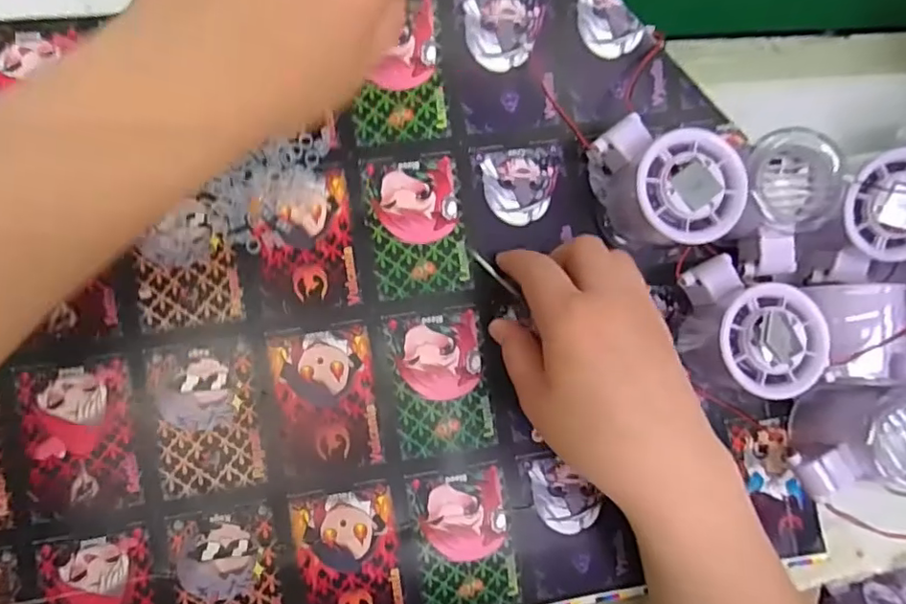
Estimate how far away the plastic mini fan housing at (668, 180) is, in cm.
31.8
